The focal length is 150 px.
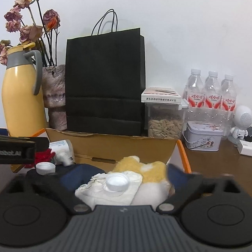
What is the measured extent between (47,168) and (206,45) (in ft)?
1.819

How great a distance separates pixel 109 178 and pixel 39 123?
31.5 centimetres

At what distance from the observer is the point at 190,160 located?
1.111 feet

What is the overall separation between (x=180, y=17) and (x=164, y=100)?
0.335 metres

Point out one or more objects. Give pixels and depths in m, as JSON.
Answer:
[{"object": "tin", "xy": [203, 138], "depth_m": 0.364}, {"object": "seed jar", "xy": [164, 124], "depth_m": 0.395}, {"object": "plush toy", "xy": [144, 167], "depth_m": 0.224}, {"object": "white cap", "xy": [116, 181], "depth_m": 0.186}, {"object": "crumpled white cloth", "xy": [109, 190], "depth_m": 0.173}]

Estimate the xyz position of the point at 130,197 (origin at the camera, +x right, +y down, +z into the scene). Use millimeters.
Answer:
(5, 90, 171)

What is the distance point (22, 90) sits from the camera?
316 mm

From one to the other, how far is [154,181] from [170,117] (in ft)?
0.754

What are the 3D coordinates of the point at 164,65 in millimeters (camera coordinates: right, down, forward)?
(131, -206, 454)

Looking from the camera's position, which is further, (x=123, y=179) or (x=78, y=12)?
(x=78, y=12)

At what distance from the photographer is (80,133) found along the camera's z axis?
1.070 ft

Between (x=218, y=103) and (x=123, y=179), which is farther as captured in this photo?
(x=218, y=103)

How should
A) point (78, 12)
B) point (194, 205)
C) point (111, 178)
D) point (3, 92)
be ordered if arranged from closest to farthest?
1. point (194, 205)
2. point (111, 178)
3. point (3, 92)
4. point (78, 12)

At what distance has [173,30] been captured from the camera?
40.2 centimetres

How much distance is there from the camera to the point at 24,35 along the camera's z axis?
0.307m

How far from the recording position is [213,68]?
0.412m

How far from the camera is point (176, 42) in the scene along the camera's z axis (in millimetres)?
415

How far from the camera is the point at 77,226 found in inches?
1.65
